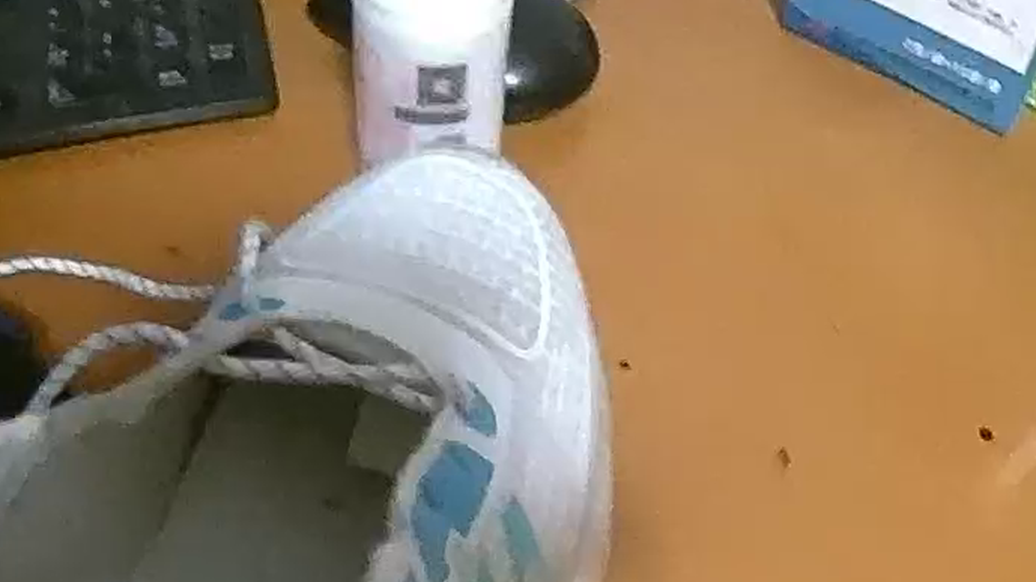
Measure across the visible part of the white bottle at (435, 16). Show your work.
True size ~ 4.5 cm
Opposite edges: (351, 16), (511, 16)
Size in the image = 511 - 351 = 160 px
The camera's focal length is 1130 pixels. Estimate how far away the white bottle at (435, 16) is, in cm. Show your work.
Distance = focal length * true size / size in the image = 1130 * 4.5 / 160 = 31.8 cm
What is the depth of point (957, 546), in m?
0.283
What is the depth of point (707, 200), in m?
0.358
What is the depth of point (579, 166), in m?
0.365
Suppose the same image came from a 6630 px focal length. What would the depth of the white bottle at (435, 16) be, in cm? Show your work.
Distance = focal length * true size / size in the image = 6630 * 4.5 / 160 = 186.5 cm
